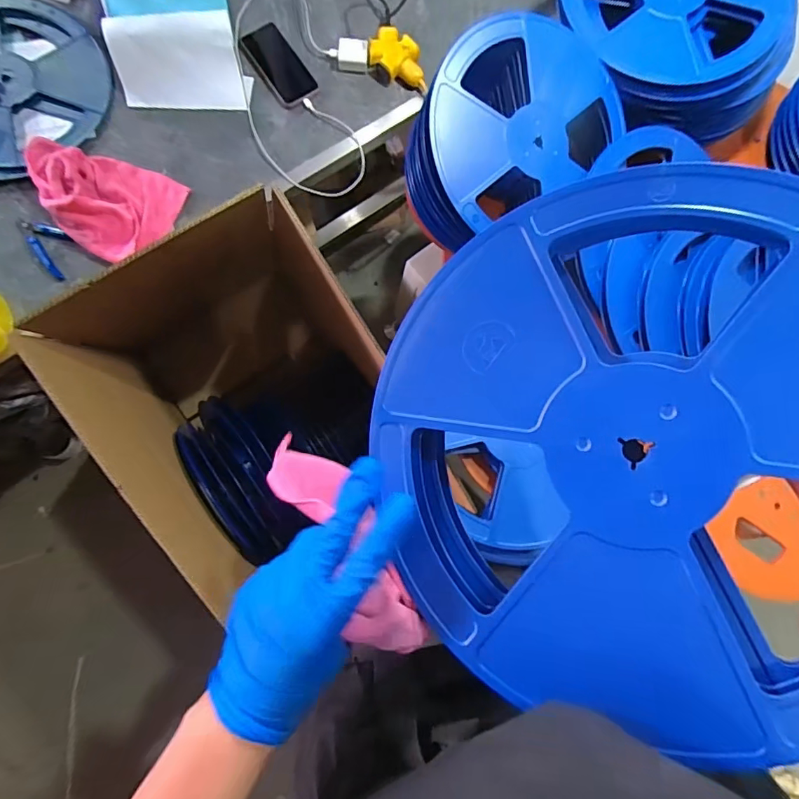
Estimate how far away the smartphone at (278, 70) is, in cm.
87.4
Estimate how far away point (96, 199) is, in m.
0.767
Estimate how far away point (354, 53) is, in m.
0.862
